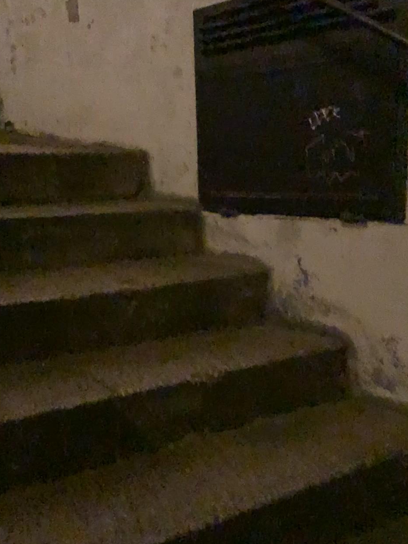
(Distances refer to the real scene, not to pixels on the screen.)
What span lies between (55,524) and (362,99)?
1221mm

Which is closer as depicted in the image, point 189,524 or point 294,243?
point 189,524

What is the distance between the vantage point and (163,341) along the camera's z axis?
1872mm

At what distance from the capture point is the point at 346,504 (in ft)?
5.05

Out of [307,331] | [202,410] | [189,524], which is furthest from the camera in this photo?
[307,331]

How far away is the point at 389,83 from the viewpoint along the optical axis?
1.69 meters

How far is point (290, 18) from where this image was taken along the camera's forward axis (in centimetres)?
190

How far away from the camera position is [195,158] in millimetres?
2260

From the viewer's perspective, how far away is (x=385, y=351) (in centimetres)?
180

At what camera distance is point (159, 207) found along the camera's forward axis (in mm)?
2232

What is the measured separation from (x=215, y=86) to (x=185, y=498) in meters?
1.30

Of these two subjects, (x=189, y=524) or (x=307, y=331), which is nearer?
(x=189, y=524)

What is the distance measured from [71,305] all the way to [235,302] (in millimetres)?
533

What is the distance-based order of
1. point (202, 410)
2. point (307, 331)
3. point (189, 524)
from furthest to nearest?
point (307, 331) → point (202, 410) → point (189, 524)

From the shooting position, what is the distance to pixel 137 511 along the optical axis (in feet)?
4.24

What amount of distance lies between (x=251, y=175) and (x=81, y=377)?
833mm

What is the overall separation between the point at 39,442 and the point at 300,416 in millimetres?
693

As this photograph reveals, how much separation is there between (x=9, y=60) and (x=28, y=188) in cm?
122

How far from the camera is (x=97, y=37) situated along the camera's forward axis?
262 cm

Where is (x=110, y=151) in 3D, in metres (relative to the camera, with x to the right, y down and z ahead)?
(-0.32, -0.41, 2.38)

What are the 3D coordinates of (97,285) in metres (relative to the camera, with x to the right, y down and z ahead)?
(-0.28, 0.04, 1.83)

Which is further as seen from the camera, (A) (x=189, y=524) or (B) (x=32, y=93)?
(B) (x=32, y=93)

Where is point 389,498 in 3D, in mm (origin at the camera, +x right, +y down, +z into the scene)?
(432, 530, 1619)
